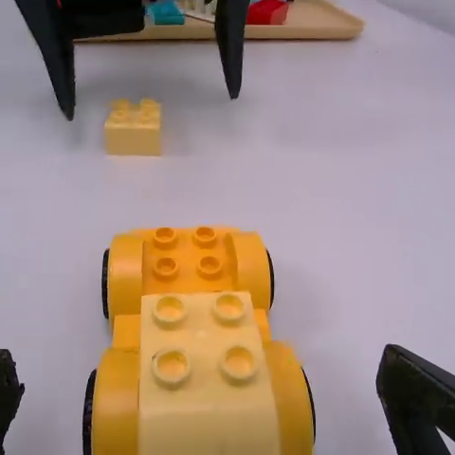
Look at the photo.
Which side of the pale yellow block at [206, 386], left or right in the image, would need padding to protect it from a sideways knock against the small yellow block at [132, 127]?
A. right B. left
B
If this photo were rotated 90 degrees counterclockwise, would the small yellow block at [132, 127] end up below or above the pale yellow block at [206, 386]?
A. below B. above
A
